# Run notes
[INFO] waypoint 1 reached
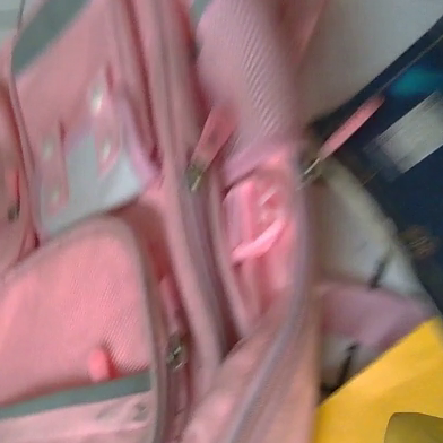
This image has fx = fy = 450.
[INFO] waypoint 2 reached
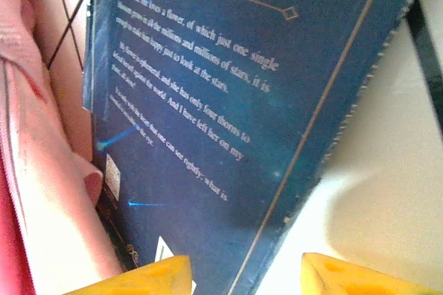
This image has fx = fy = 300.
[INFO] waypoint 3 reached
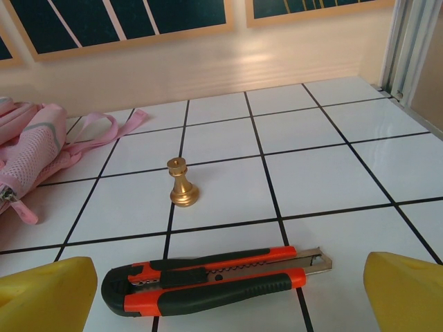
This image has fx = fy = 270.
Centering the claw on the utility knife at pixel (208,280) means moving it 0.5 inches left and 3.2 inches down.
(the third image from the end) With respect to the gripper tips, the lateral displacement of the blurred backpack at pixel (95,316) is 1.8 inches left.
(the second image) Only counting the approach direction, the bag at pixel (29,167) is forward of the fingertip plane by 2.7 inches.
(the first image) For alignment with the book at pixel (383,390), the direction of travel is right.
